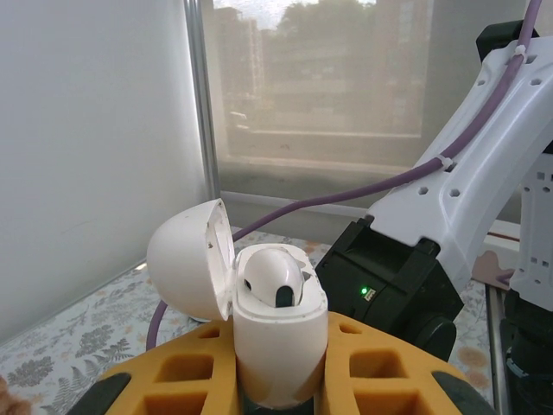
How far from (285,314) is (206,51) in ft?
3.270

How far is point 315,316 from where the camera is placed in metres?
0.065

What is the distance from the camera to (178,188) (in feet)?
3.158

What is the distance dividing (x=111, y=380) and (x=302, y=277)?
41 millimetres

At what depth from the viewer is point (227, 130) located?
100.4cm

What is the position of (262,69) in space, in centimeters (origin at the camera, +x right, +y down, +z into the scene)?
(-2.8, -36.2, 89.0)

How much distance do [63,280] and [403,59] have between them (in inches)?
34.23

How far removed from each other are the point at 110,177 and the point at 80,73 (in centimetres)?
22.4

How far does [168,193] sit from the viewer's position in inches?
36.86

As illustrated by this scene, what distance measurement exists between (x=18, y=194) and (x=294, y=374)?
28.44 inches

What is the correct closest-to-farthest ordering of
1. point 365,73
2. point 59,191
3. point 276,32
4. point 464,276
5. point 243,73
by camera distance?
1. point 464,276
2. point 59,191
3. point 365,73
4. point 276,32
5. point 243,73

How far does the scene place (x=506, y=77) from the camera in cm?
22.4

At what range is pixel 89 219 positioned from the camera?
743 millimetres

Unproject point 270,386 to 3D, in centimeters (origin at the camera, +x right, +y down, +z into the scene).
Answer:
(0.0, 3.6, 6.7)

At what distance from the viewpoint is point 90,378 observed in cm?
49.5

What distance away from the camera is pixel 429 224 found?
0.200 meters

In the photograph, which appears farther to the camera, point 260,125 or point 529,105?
point 260,125

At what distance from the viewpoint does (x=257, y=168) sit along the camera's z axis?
1.009 m

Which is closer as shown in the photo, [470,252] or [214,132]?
[470,252]

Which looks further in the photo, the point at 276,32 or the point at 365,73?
the point at 276,32

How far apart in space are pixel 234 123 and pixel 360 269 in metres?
0.841

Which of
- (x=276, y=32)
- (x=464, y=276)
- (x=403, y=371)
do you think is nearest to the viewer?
(x=403, y=371)

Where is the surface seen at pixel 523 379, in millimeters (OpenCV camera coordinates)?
(329, 225, 443)
